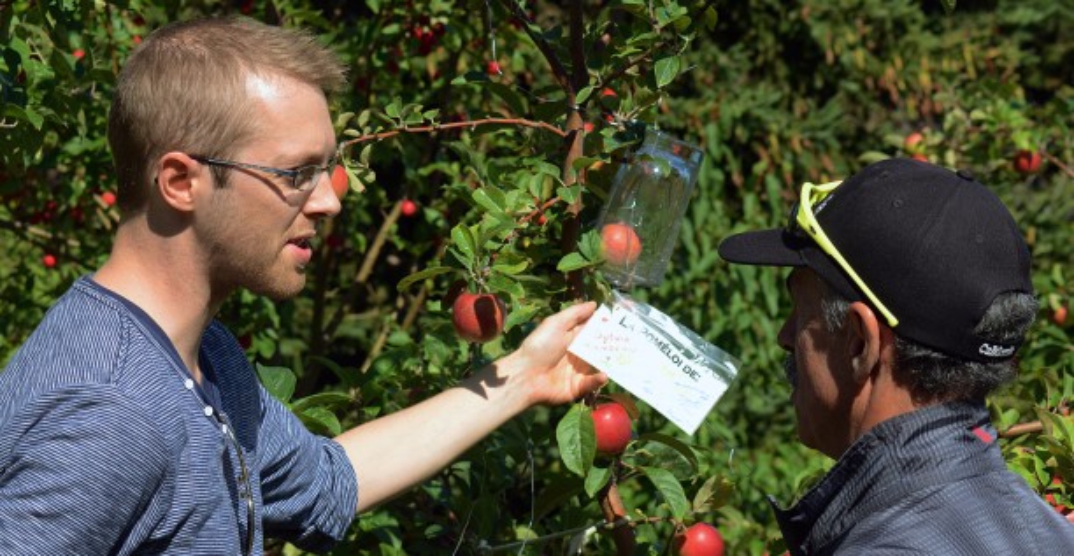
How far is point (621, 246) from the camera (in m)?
2.209
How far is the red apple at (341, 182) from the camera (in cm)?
241.2
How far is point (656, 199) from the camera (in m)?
2.314
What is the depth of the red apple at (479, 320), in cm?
214.8
